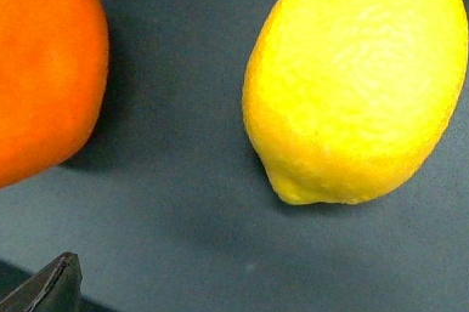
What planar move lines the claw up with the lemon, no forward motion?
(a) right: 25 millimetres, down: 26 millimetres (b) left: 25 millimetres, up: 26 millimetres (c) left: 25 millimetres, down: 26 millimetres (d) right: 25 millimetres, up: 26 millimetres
d
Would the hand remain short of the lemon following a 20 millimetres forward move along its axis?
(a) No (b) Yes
b
